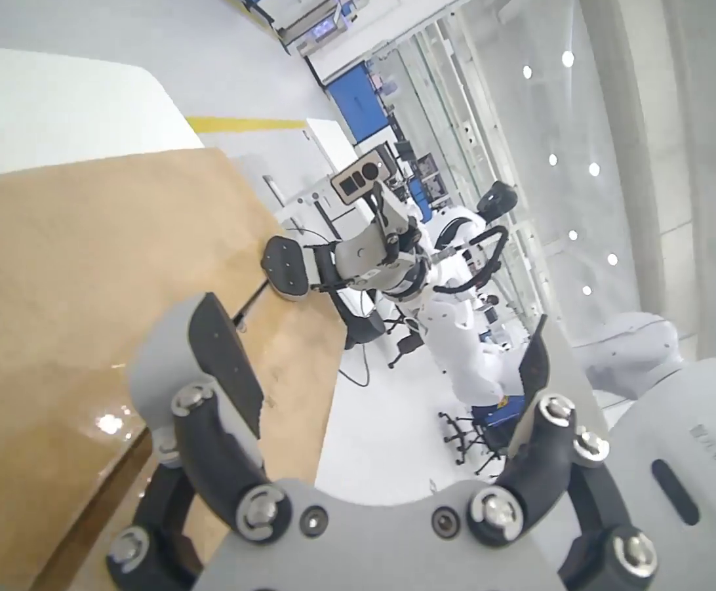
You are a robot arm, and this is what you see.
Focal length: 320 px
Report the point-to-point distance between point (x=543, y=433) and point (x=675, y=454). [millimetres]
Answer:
Roughly 383 mm
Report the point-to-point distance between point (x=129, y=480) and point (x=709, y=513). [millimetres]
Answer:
Roughly 450 mm
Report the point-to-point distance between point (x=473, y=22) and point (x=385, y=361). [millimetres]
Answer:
Roughly 5374 mm
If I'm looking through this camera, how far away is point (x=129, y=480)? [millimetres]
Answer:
Roughly 125 mm
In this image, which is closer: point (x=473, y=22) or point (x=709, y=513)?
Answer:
Point (x=709, y=513)
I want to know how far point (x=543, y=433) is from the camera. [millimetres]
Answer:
Roughly 72 mm
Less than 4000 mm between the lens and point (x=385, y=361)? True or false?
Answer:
True
